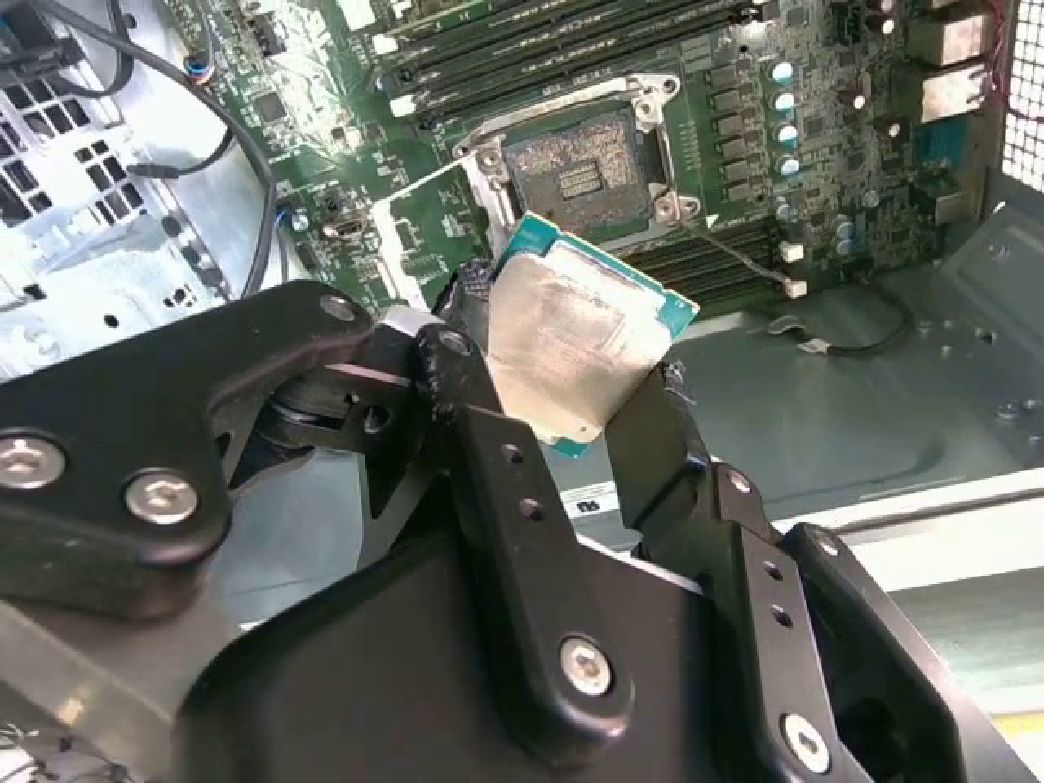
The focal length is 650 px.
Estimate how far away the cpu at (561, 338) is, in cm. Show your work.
Physical size ≈ 4.1 cm
Edges: (488, 296), (639, 383)
Apparent size = √((639 − 488)² + (383 − 296)²) = 174 px
Depth = focal length × physical size / apparent size = 650 × 4.1 / 174 = 15.3 cm
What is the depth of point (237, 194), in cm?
32.0
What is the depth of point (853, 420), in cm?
26.0
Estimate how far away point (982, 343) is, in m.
0.25
